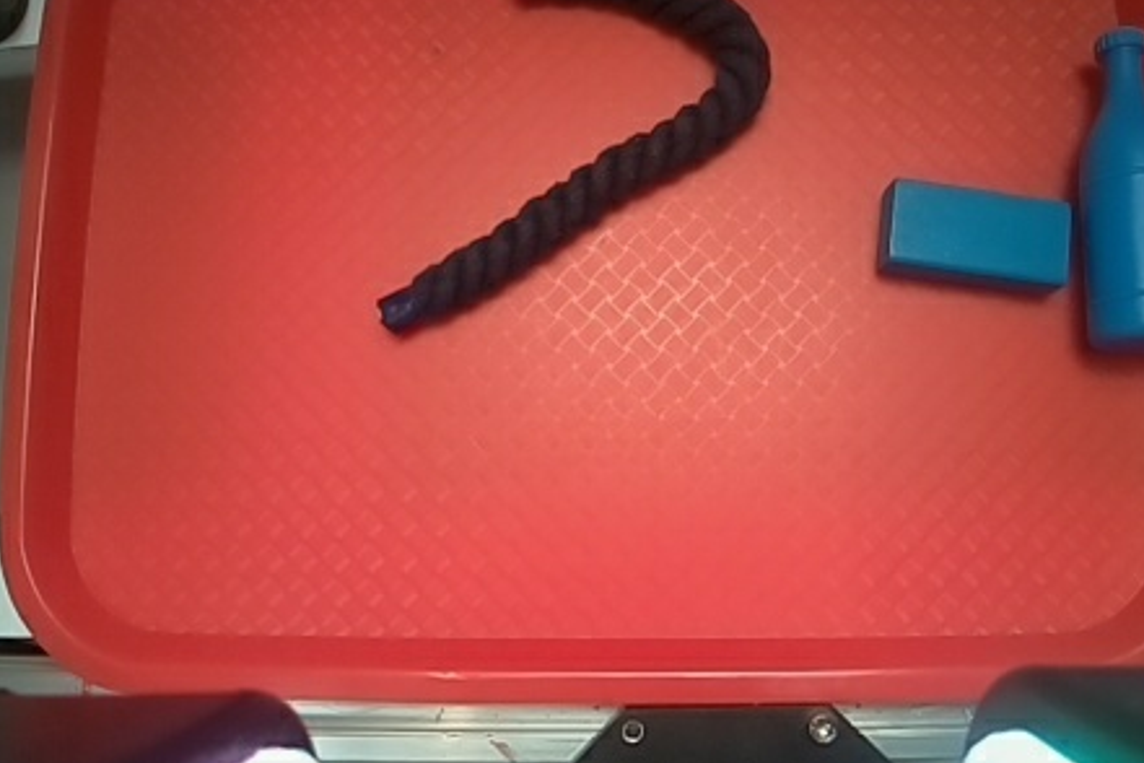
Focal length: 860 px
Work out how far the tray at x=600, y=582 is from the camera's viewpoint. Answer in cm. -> ~28.5 cm.
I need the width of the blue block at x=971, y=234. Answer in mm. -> ~31 mm.
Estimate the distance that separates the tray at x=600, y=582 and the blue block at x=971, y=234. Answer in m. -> ~0.169 m.
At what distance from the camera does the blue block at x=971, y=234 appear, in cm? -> ~28.1 cm.
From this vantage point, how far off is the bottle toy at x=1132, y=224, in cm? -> ~26.8 cm.
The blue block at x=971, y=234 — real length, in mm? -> ~64 mm.
